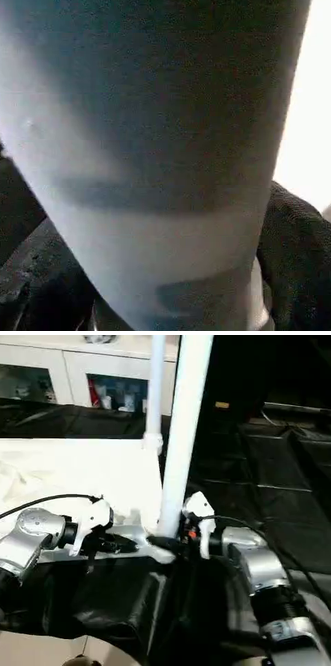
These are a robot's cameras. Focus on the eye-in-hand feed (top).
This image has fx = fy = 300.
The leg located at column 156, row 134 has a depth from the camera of 44 millimeters.
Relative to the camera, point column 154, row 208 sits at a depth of 53 millimeters.
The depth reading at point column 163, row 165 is 47 millimeters.
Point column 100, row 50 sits 37 millimeters from the camera.
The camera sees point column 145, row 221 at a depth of 55 millimeters.
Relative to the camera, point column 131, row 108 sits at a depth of 42 millimeters.
